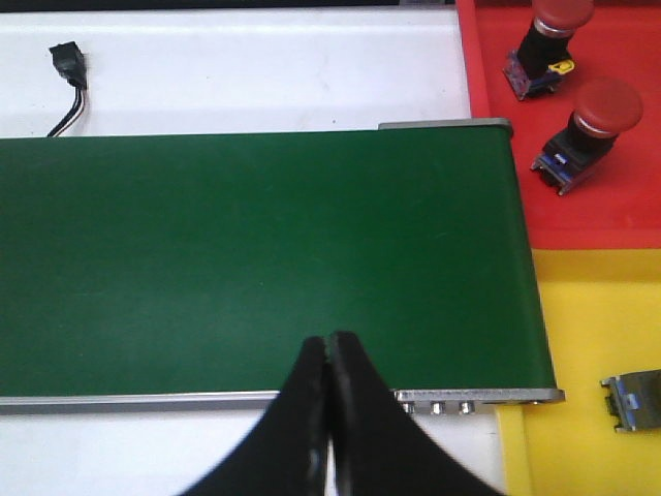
[request] Along the line the hand is pointing, how far ahead of the fingertips does the green conveyor belt @ (259, 257) lie in millimetres?
[reply] 154mm
[request] Should the jaws be shifted right to match up with the green conveyor belt @ (259, 257)?
[reply] nope
